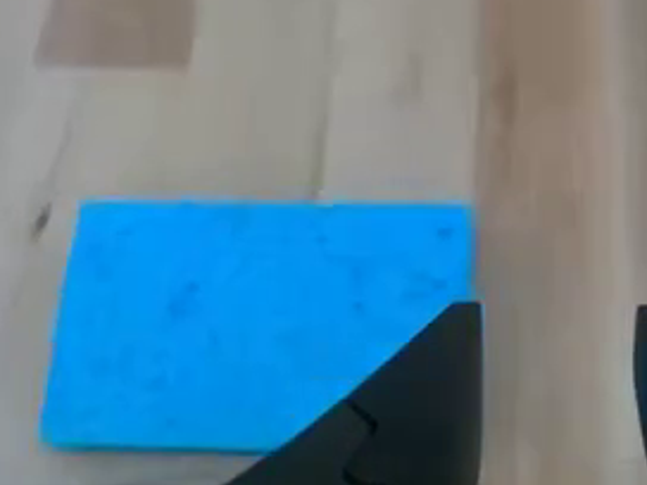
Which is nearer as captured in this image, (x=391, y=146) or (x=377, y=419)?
(x=377, y=419)

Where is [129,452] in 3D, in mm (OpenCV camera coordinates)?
(-46, 51, 207)

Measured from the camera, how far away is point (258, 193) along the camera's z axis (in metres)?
0.226

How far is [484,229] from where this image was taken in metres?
0.211

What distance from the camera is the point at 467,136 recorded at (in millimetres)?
219

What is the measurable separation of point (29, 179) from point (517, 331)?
0.143 meters

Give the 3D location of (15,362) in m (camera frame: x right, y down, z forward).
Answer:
(-0.078, 0.031, 0.224)

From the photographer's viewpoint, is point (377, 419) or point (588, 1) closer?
point (377, 419)

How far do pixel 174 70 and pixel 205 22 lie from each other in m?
0.018

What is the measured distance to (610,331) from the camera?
0.196 m

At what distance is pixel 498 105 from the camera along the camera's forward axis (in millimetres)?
220

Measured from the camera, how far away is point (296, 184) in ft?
0.737

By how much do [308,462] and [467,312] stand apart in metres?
0.041

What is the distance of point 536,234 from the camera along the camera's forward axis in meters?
0.208

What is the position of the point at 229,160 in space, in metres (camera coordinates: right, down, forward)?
(-0.025, -0.024, 0.230)

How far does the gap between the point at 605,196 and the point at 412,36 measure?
75mm

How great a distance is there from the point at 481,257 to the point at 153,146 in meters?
0.099

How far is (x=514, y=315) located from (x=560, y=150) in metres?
0.049

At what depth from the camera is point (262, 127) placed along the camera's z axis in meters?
0.232

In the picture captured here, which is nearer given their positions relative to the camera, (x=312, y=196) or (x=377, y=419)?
(x=377, y=419)

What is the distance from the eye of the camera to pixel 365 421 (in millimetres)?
73
